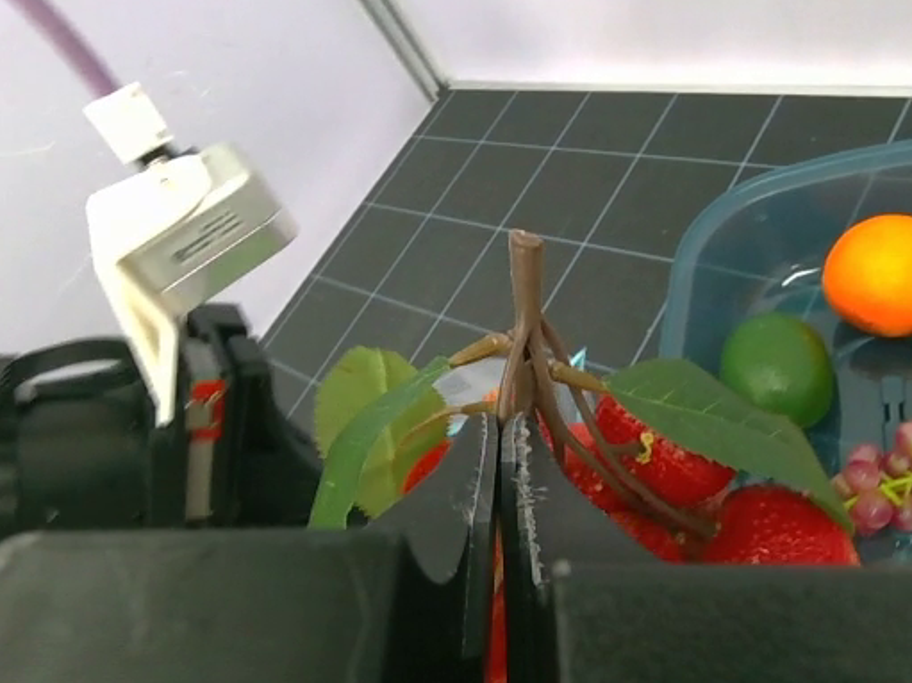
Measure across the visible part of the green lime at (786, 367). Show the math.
Actual span ≈ 6.9 cm
Edge pixels: (729, 339), (834, 391)
Span in pixels = √((834 − 729)² + (391 − 339)²) = 117 px
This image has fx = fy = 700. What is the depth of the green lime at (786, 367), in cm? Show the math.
Distance = focal length × actual span ÷ span in pixels = 700 × 6.9 ÷ 117 = 41.3 cm
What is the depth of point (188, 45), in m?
0.699
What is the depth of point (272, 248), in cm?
19.5
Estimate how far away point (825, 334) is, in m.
0.475
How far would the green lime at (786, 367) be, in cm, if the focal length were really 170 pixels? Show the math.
Distance = focal length × actual span ÷ span in pixels = 170 × 6.9 ÷ 117 = 10.0 cm
